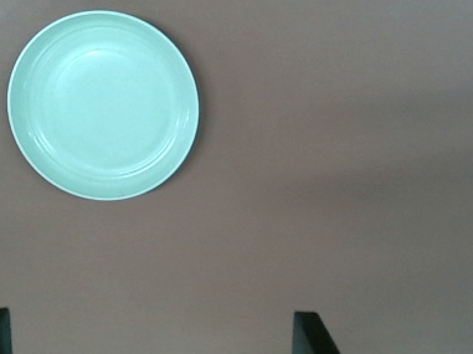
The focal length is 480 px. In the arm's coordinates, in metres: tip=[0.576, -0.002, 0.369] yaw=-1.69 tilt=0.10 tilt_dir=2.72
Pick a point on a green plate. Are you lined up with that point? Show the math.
Green plate: at (103, 106)
Spot straight below the gripper: (184, 132)
Offset right in the picture ≈ -0.088 m
Offset up in the picture ≈ 0.028 m
Picture right, in the arm's axes = (cos(yaw), sin(yaw)) = (cos(-1.69), sin(-1.69)) = (-0.119, -0.993)
Picture up, in the arm's axes = (-sin(yaw), cos(yaw)) = (0.993, -0.119)
Move = offset right × picture right + offset up × picture up = -0.088 × (-0.119, -0.993) + 0.028 × (0.993, -0.119) = (0.038, 0.084) m
New position = tip + move = (0.576, -0.002) + (0.038, 0.084) = (0.614, 0.082) m
Length of the move = √(0.038² + 0.084²) = 0.092 m
Lined up (within 0.02 m)? 0.092 ≥ 0.02, so no
